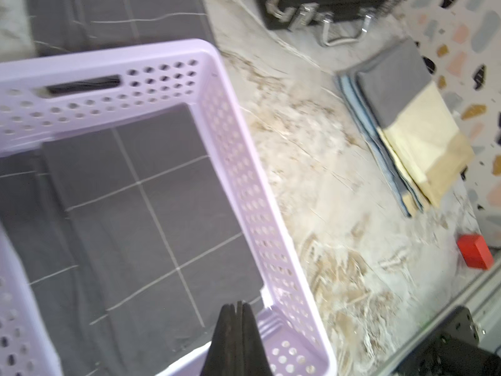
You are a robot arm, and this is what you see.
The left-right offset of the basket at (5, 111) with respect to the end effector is 0.198 metres left.
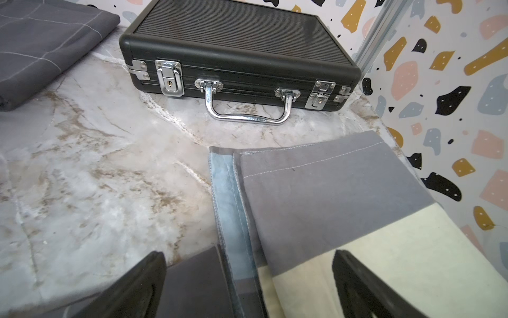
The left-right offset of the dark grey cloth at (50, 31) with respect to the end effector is 0.288 metres left.
